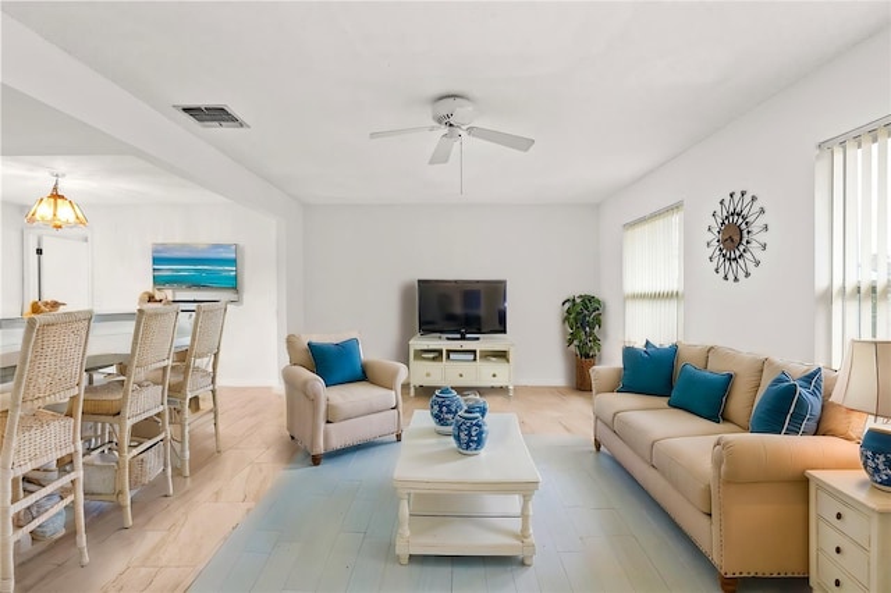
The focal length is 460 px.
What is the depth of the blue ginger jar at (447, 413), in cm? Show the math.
Endpoints: (447, 386), (447, 435)
Real size ≈ 28.2 cm
Size in pixels = 435 − 386 = 49 px
Distance = focal length × real size / size in pixels = 460 × 28.2 / 49 = 264.7 cm
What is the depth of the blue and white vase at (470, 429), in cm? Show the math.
Endpoints: (468, 409), (468, 455)
Real size ≈ 22.7 cm
Size in pixels = 455 − 409 = 46 px
Distance = focal length × real size / size in pixels = 460 × 22.7 / 46 = 227.0 cm
